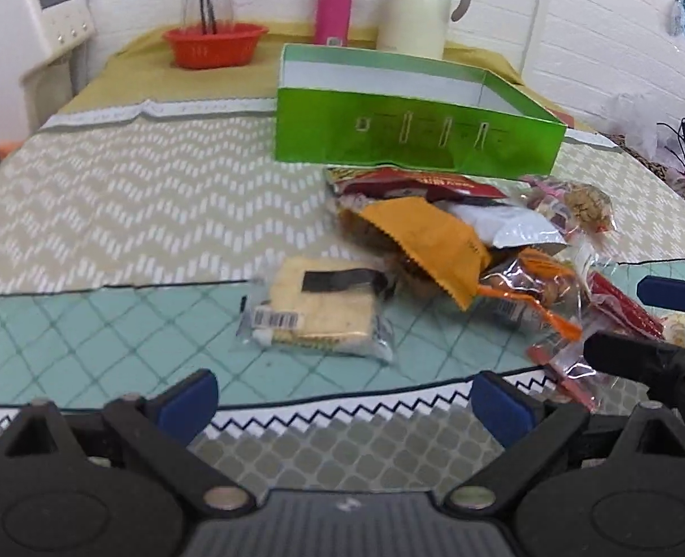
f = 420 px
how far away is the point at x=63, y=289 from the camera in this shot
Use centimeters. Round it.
22
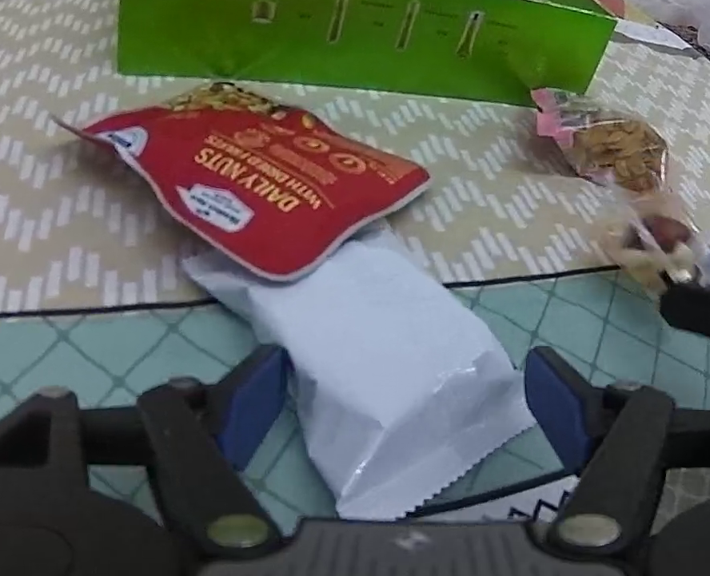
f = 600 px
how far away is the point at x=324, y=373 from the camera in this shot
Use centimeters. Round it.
16
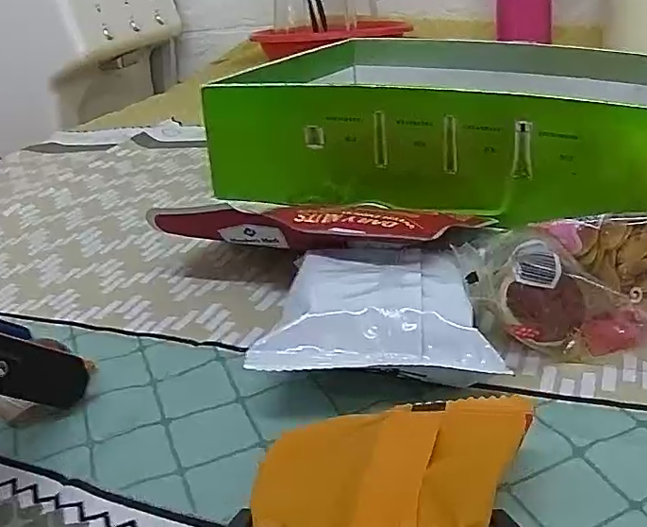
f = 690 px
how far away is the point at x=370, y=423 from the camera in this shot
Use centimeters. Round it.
14
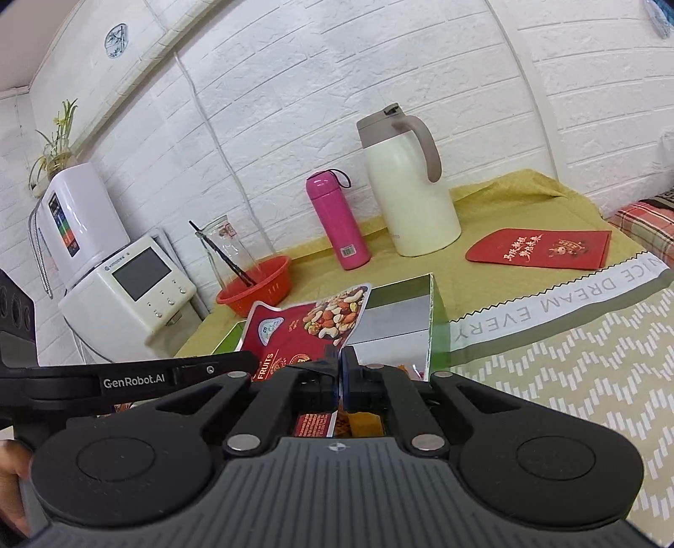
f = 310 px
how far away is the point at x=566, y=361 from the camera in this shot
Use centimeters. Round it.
21
